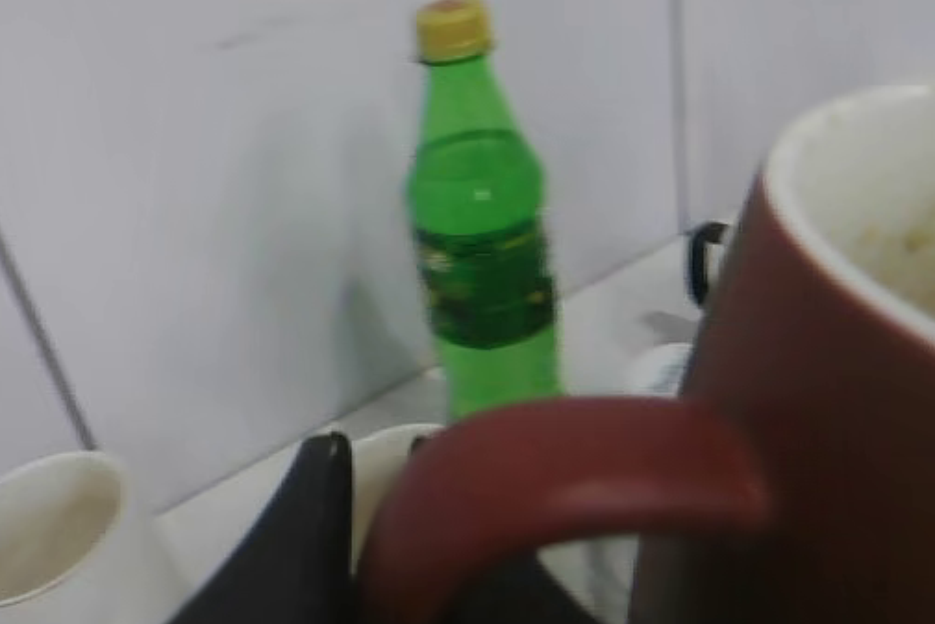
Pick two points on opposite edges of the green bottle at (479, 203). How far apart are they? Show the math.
Real size ≈ 5.6 cm
Edge pixels: (412, 215), (544, 193)
Size in the image = √((544 - 412)² + (215 - 193)²) = 134 px
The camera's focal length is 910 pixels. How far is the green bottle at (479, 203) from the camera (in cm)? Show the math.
Distance = focal length × real size / size in the image = 910 × 5.6 / 134 = 38.0 cm
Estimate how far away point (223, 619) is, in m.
0.076
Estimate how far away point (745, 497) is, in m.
0.073
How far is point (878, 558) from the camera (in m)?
0.067
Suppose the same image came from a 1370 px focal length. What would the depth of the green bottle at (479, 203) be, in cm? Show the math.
Distance = focal length × real size / size in the image = 1370 × 5.6 / 134 = 57.3 cm
